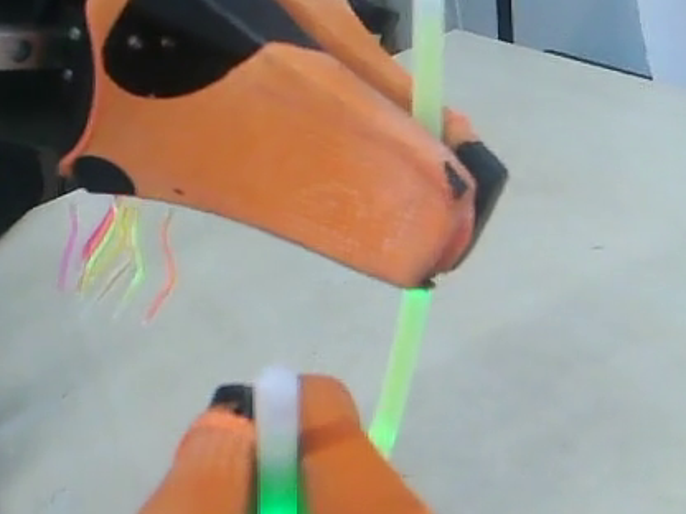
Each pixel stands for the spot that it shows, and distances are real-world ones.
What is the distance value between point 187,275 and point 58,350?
114 mm

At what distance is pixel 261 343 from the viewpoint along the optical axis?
1.811 ft

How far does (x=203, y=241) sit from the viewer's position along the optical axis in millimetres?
691

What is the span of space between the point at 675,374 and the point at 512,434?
9.0 centimetres

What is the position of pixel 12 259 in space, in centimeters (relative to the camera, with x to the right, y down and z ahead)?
(-30.9, 0.3, 74.0)

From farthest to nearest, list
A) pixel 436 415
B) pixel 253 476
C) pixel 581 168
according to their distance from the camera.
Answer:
pixel 581 168 → pixel 436 415 → pixel 253 476

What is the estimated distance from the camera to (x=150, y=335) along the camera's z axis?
23.29 inches

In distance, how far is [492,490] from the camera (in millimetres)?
411

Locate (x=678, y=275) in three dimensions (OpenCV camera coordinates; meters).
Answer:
(0.198, 0.011, 0.509)

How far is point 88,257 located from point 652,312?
1.516 feet

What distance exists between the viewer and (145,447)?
496 mm

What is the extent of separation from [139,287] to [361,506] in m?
0.589

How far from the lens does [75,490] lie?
0.479 metres

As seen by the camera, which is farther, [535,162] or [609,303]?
[535,162]

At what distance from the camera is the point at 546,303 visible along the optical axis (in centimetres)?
51.2

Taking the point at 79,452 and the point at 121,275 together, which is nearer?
the point at 79,452

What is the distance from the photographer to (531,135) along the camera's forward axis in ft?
2.290

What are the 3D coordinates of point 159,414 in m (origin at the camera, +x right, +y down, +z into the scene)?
(-0.118, 0.101, 0.518)

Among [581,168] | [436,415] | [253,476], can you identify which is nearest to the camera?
[253,476]

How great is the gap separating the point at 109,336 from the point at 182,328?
0.195 ft

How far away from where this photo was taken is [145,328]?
0.598 metres

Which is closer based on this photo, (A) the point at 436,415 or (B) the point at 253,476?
(B) the point at 253,476

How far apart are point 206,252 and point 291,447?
587 millimetres
